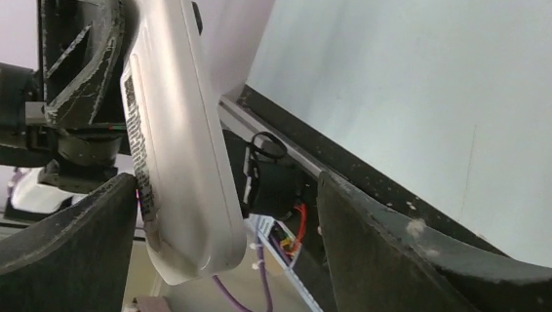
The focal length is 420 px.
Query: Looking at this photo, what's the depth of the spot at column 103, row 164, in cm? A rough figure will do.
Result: 31 centimetres.
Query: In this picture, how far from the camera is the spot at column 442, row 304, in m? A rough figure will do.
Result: Roughly 0.07 metres from the viewpoint.
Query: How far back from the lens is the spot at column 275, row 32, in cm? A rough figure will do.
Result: About 65 centimetres.
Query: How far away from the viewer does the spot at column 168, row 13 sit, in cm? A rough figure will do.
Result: Close to 14 centimetres.
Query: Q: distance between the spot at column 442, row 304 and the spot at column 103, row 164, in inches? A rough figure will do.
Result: Around 12 inches.
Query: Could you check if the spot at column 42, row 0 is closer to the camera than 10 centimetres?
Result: Nope
